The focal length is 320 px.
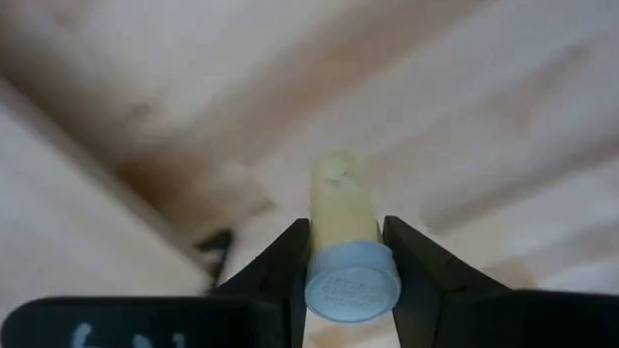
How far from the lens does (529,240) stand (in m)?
0.248

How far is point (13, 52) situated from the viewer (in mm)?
177

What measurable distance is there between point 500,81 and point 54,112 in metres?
0.265

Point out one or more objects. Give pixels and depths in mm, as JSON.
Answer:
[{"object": "pale yellow bottle", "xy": [343, 227], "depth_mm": 89}]

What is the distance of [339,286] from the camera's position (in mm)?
79

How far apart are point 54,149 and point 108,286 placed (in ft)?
0.344

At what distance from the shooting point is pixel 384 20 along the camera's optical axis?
0.166 m

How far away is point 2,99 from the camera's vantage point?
0.499 ft

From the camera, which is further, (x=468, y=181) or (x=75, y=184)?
(x=468, y=181)

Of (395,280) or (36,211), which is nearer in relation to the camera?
(395,280)

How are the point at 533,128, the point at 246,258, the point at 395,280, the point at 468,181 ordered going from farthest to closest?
the point at 246,258 > the point at 468,181 > the point at 533,128 > the point at 395,280

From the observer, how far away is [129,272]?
20.9cm

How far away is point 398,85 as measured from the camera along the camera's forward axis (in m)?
0.185

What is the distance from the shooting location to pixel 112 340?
0.037 metres

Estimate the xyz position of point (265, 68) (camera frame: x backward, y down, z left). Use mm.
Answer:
(-179, -58, 24)

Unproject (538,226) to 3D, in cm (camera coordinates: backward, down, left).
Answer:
(-24.0, 4.0, -17.2)

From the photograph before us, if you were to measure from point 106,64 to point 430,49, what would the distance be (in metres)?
0.178

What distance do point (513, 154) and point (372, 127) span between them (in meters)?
0.095
